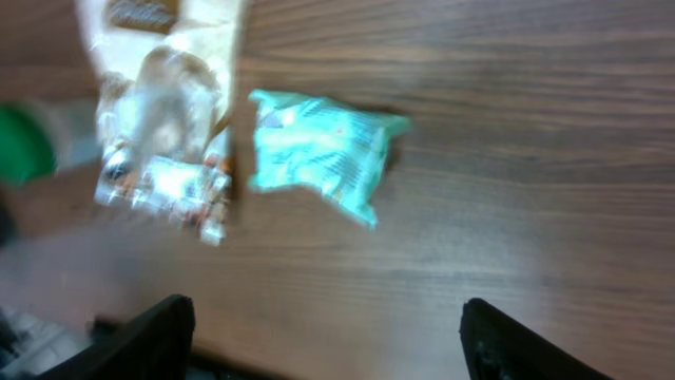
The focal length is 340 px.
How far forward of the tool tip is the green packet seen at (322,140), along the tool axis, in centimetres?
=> Approximately 16.2 centimetres
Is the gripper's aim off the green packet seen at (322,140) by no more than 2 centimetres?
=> Yes
